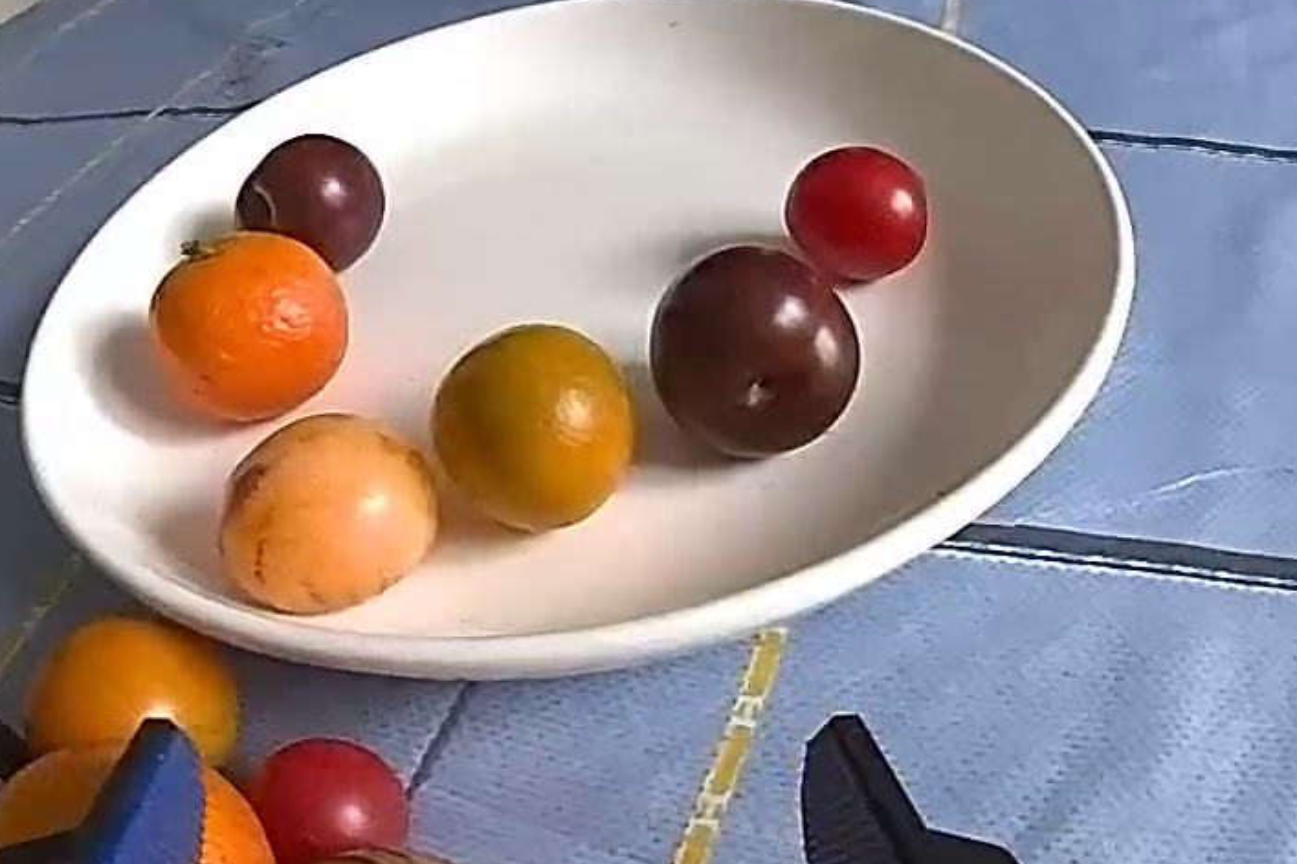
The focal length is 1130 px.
**Question:** Moving leftward in the image from the dark fruit seen at [751, 329], is the gripper heading away from or toward the large orange seen at [250, 312]?
**Answer:** Toward.

**Question:** If you're looking at the dark fruit seen at [751, 329] in the image and want to look at the large orange seen at [250, 312] next, which way do you shift your gaze, right or left?
**Answer:** Left.

